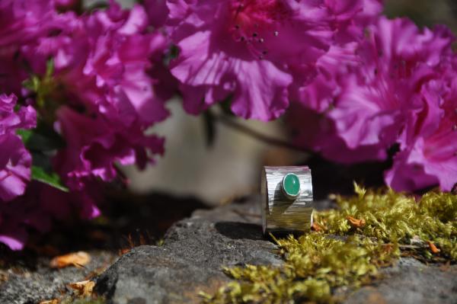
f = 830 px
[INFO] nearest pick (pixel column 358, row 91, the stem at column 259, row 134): pixel column 358, row 91
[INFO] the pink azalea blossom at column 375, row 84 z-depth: 27.2 centimetres
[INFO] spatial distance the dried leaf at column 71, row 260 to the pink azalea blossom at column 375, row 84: 11.5 centimetres
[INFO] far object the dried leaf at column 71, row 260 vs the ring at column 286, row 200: the dried leaf
